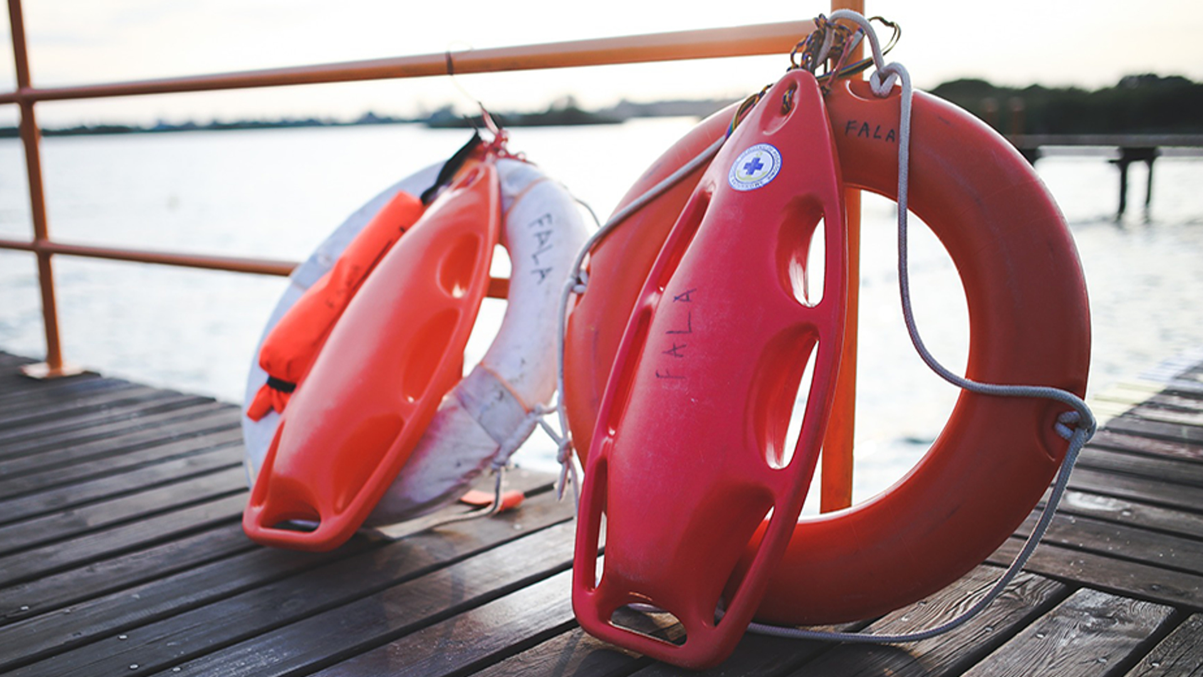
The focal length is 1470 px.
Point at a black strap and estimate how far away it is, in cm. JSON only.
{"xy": [451, 168], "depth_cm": 287.3}
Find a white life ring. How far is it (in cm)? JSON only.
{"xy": [502, 368], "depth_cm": 252.0}
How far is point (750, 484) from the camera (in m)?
2.007
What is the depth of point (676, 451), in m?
2.035
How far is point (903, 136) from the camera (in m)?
2.080
